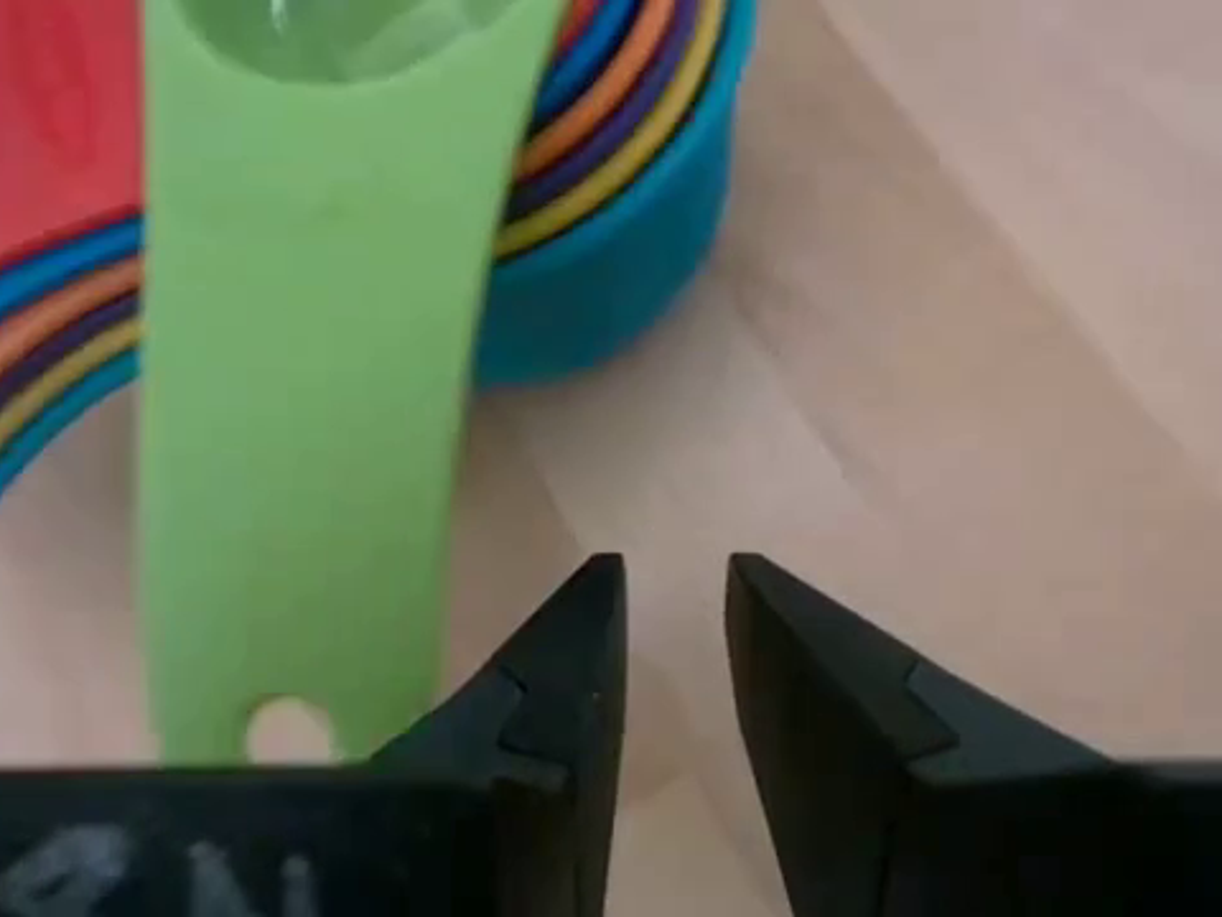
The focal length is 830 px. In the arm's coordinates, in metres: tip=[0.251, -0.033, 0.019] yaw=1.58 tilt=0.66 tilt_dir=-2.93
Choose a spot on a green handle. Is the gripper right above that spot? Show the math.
Green handle: at (322, 360)
Where the gripper would land: (700, 621)
Gap right in the picture ≈ -0.034 m
Gap up in the picture ≈ 0.019 m
Picture right, in the arm's axes = (cos(yaw), sin(yaw)) = (cos(1.58), sin(1.58)) = (-0.009, 1.000)
Picture up, in the arm's axes = (-sin(yaw), cos(yaw)) = (-1.000, -0.009)
Move = gap right × picture right + gap up × picture up = -0.034 × (-0.009, 1.000) + 0.019 × (-1.000, -0.009) = (-0.019, -0.034) m
New position = tip + move = (0.251, -0.033) + (-0.019, -0.034) = (0.232, -0.067) m
Length of the move = √((-0.019)² + (-0.034)²) = 0.039 m
Lined up (within 0.02 m)? 0.039 ≥ 0.02, so no
